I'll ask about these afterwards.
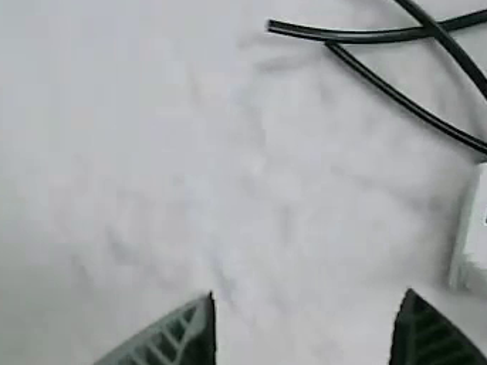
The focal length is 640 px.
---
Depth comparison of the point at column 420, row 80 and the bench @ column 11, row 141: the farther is the bench @ column 11, row 141.
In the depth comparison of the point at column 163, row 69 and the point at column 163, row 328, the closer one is the point at column 163, row 328.
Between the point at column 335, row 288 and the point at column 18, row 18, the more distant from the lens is the point at column 18, row 18.
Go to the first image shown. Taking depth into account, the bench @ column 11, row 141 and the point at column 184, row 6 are 4 in apart.
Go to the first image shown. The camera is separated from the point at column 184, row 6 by 12 in.
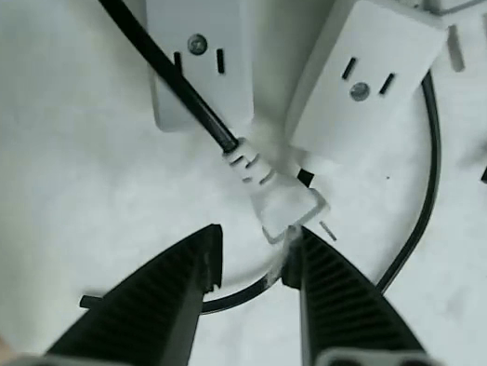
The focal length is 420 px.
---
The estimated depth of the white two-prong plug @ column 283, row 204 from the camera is 5 in.
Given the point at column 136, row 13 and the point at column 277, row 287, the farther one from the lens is the point at column 277, row 287.
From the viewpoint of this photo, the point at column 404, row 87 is 5 in away.
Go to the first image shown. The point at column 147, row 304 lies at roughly 11 in from the camera.
